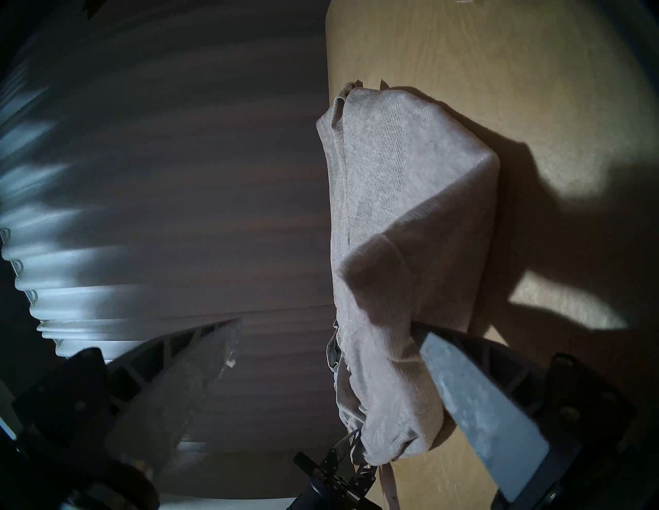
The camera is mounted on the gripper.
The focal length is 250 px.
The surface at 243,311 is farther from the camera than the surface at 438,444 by 1.183 meters.
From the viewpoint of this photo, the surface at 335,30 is 0.350 meters away.
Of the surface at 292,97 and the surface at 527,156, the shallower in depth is the surface at 527,156.
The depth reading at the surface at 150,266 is 1.175 meters.
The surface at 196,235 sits 1.123 meters from the camera.
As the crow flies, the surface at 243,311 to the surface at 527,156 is 1.418 meters.
